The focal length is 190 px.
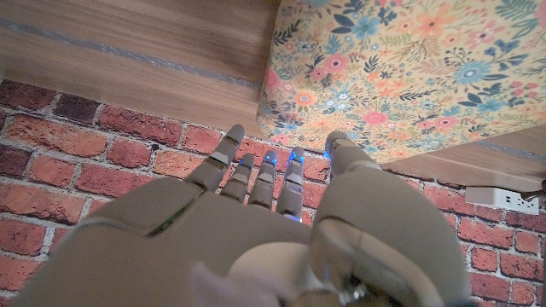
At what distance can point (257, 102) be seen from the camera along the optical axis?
28.8 cm

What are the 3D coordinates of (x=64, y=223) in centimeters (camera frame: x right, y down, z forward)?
(-47.4, 13.1, 42.4)

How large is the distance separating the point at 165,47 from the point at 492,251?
3.063 feet

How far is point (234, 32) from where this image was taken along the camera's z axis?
0.529 feet

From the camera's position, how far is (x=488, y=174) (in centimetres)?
40.8

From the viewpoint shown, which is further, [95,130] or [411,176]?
[411,176]

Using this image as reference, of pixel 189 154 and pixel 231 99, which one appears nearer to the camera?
pixel 231 99

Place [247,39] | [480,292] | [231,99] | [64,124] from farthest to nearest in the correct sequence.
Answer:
[480,292] → [64,124] → [231,99] → [247,39]

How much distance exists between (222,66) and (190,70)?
5.1 centimetres

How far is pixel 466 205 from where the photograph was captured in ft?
1.90

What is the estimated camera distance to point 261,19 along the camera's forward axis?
143 millimetres

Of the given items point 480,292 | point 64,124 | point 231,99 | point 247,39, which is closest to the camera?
point 247,39

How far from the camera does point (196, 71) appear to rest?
0.23 m

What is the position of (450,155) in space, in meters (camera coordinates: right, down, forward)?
(0.314, -0.008, 0.343)

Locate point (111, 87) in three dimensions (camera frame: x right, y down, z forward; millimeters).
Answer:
(-304, -124, 349)

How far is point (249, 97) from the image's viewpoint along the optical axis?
0.28m

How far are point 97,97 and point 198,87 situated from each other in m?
0.34

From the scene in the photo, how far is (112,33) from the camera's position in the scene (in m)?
0.20

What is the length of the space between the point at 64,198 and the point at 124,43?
43.1 centimetres

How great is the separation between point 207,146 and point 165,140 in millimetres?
103

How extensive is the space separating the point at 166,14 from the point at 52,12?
0.423ft

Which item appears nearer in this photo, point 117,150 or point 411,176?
point 117,150

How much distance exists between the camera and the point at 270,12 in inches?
5.33
